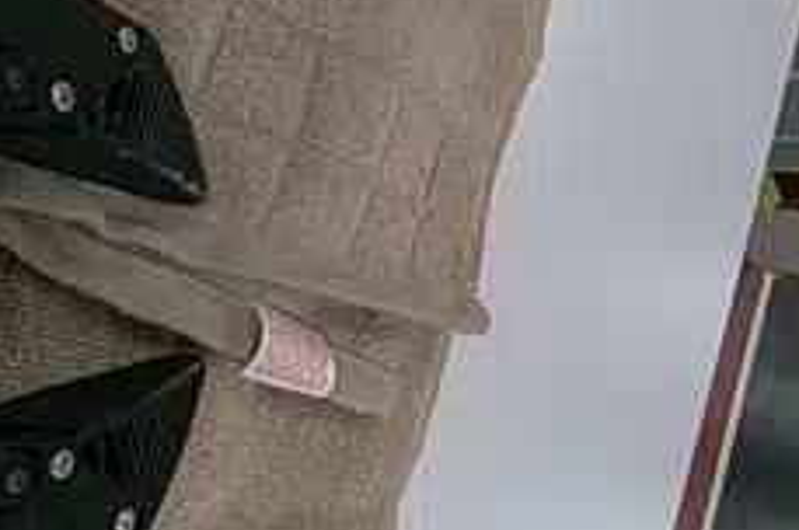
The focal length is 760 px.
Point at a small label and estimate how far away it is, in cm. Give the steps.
Position in the image: (291, 364)
Edge pixels: (284, 389), (300, 325)
Apparent size = √((300 − 284)² + (389 − 325)²) = 66 px
Physical size ≈ 1.9 cm
Distance = focal length × physical size / apparent size = 760 × 1.9 / 66 = 21.9 cm
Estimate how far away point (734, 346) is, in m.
2.87
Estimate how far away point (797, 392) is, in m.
3.63
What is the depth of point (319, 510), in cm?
24.2
